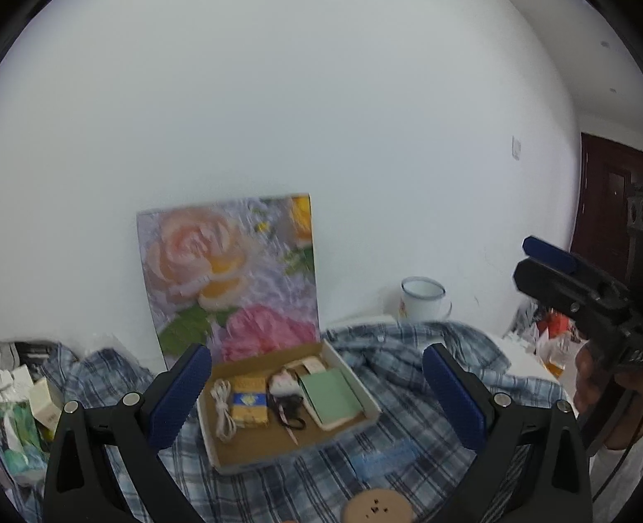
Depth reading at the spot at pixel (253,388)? 34.8 centimeters
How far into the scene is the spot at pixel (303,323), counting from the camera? 44.8 centimeters
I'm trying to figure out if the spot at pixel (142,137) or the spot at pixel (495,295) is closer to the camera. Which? the spot at pixel (142,137)
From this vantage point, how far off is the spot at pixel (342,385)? 36.8 centimeters
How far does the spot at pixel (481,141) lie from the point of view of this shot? 64.1 centimeters
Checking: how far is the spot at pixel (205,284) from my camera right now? 37.6 centimeters
